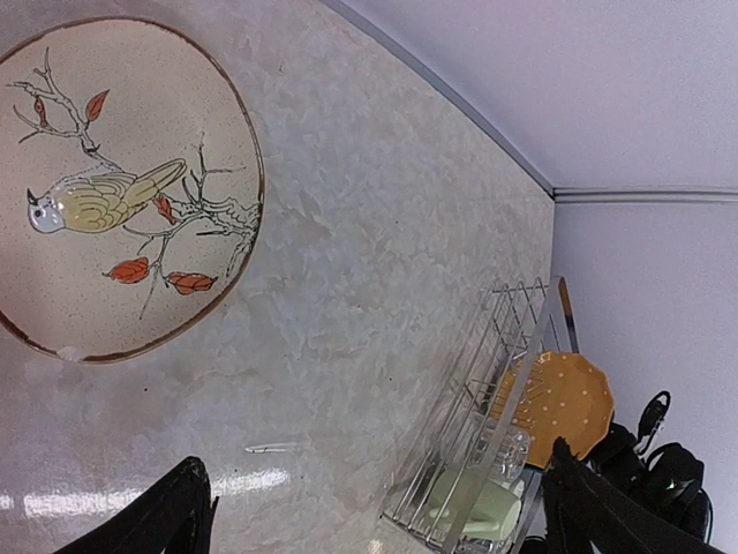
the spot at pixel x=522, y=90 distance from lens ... 50.2 centimetres
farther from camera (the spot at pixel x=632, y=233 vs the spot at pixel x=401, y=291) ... The spot at pixel x=632, y=233
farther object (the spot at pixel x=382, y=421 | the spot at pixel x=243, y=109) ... The spot at pixel x=382, y=421
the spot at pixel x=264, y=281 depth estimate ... 30.8 centimetres
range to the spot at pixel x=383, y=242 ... 41.0 centimetres
